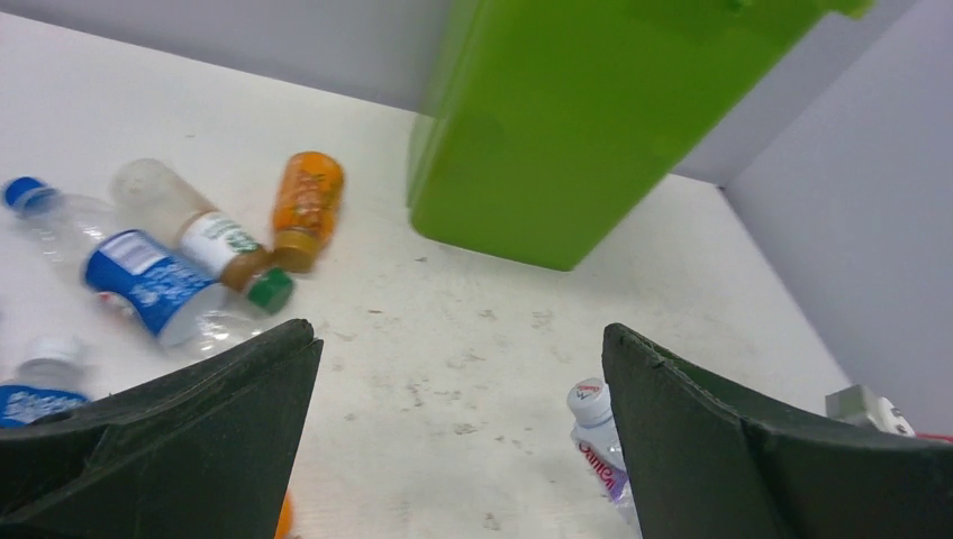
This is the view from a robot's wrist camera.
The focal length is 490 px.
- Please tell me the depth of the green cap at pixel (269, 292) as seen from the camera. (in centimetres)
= 39.9
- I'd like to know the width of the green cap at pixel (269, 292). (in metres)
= 0.034
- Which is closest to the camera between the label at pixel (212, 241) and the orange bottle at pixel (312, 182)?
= label
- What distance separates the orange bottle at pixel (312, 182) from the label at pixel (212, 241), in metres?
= 0.108
